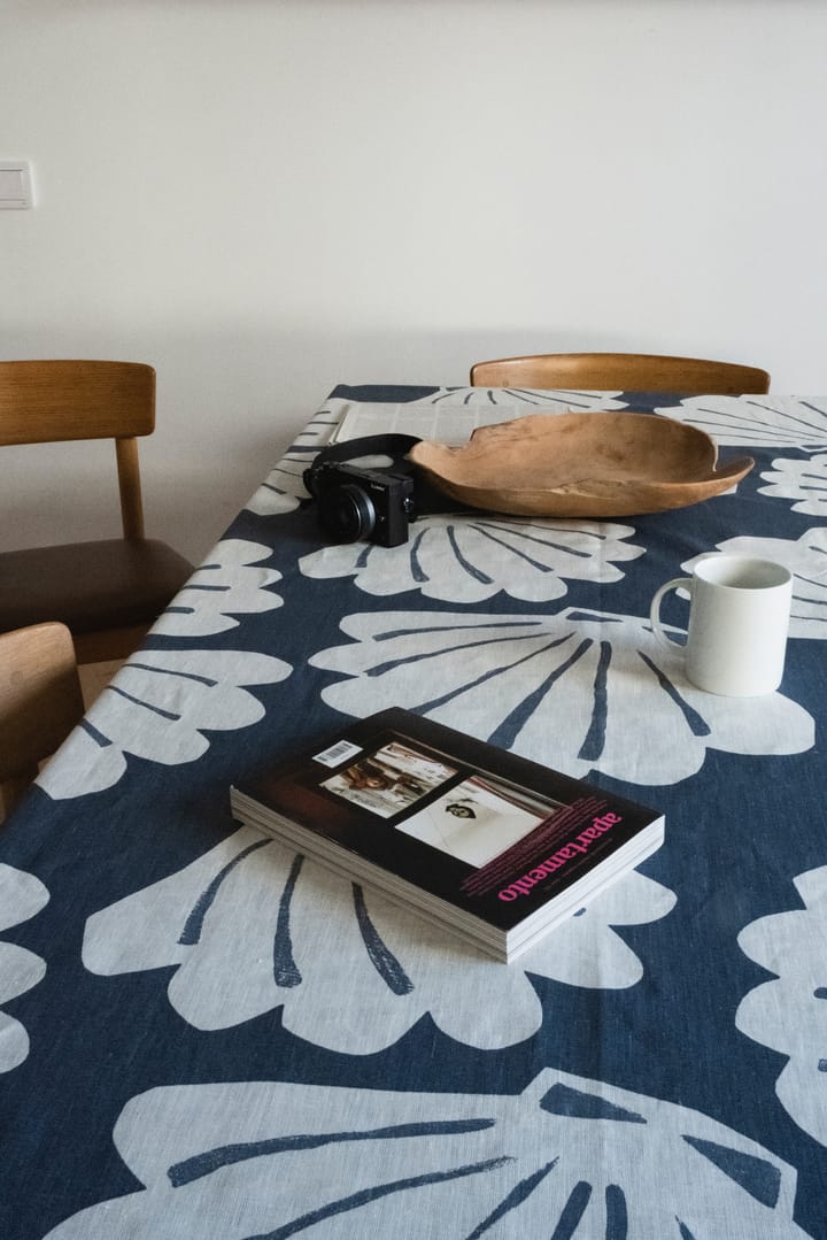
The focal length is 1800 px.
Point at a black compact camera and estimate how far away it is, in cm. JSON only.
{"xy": [362, 502], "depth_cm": 167.1}
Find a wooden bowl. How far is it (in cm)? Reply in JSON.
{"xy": [579, 466], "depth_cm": 190.5}
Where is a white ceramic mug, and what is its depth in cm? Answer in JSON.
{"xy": [733, 624], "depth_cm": 138.5}
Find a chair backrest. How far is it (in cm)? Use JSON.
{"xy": [620, 374], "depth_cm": 242.4}
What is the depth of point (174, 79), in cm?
251.3
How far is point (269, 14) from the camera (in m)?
2.463
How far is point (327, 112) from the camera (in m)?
2.518
